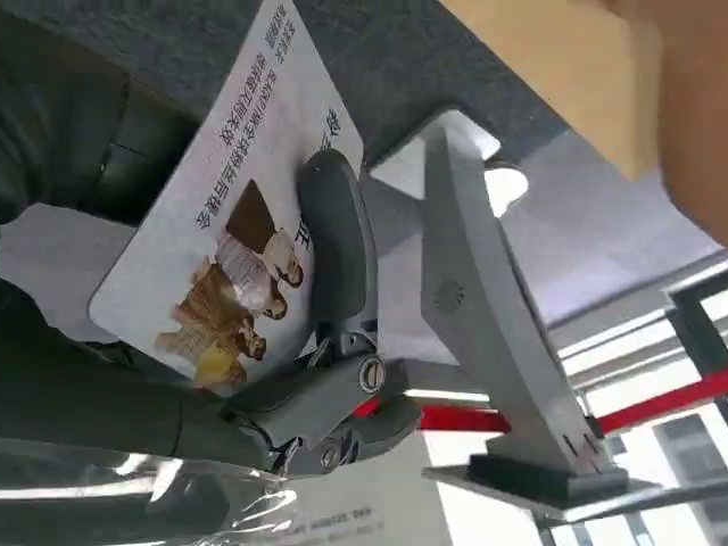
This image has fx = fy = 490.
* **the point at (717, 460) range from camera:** 2886mm
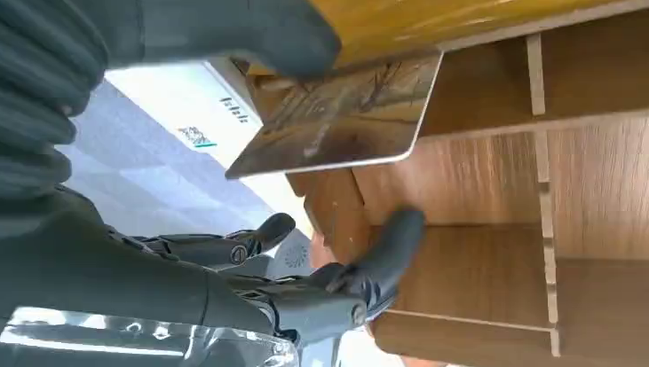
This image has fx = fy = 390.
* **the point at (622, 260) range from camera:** 191mm
